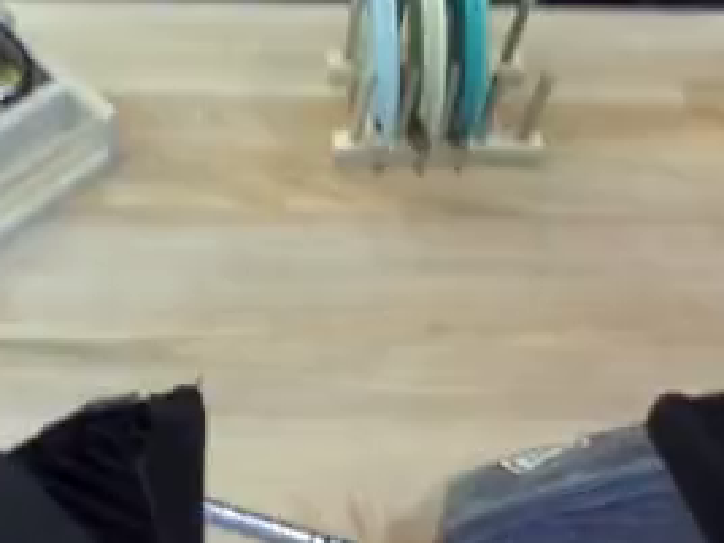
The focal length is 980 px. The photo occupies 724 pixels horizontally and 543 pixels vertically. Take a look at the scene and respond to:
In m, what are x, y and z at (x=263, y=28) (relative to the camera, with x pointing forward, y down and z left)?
(0.669, -0.162, 0.067)

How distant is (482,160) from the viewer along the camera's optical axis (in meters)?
0.62

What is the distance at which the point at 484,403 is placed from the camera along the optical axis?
535 millimetres

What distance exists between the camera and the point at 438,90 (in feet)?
1.80

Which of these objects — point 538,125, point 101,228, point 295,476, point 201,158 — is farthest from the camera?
point 538,125

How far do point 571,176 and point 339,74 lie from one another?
0.16 m

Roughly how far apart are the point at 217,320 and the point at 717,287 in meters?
0.29

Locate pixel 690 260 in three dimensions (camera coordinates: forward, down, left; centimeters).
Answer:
(60.9, -0.5, -18.7)

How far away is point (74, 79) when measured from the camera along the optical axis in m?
0.57

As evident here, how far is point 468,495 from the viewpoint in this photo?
450 mm

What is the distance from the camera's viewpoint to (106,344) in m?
0.52

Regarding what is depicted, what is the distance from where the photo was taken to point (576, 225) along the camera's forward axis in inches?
24.07

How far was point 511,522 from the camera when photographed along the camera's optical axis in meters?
0.43

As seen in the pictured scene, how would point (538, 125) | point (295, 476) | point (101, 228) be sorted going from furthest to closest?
1. point (538, 125)
2. point (101, 228)
3. point (295, 476)

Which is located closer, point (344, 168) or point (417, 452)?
point (417, 452)

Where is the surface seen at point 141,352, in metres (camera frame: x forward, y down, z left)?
(0.519, 0.043, 0.119)

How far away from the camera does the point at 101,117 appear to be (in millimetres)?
555

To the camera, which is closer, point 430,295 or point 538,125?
point 430,295

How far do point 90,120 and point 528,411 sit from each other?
292 millimetres

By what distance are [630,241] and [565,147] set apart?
0.08m

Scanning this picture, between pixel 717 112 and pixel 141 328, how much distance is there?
397 millimetres

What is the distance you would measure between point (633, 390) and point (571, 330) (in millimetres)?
45

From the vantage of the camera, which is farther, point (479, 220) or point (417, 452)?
point (479, 220)
